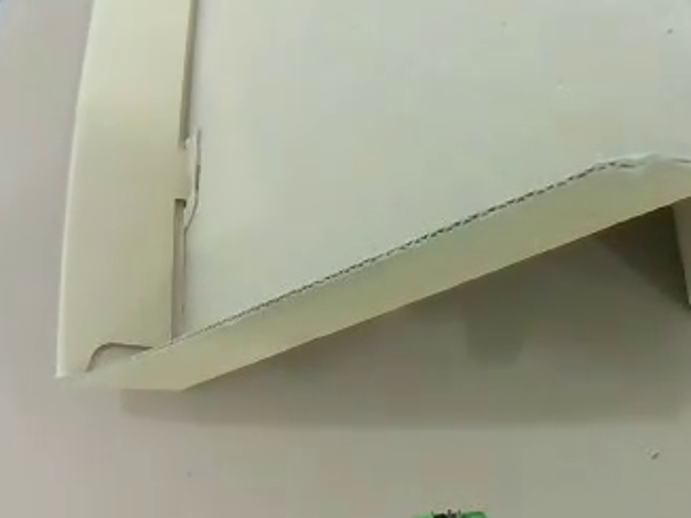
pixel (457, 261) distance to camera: 15.4 centimetres.
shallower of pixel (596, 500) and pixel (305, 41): Pixel (596, 500).
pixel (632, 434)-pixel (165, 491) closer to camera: Pixel (632, 434).
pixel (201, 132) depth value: 30.4 centimetres.
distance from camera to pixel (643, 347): 22.0 centimetres.
